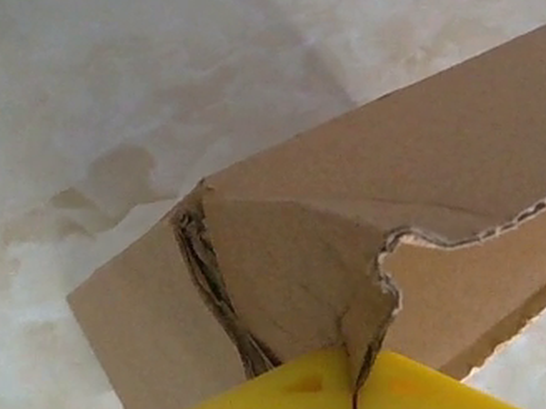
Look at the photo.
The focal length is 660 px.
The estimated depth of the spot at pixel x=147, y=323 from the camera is 18.3 cm.
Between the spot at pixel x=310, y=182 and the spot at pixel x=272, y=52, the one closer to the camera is the spot at pixel x=310, y=182.
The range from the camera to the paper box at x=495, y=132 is 11.3 cm.
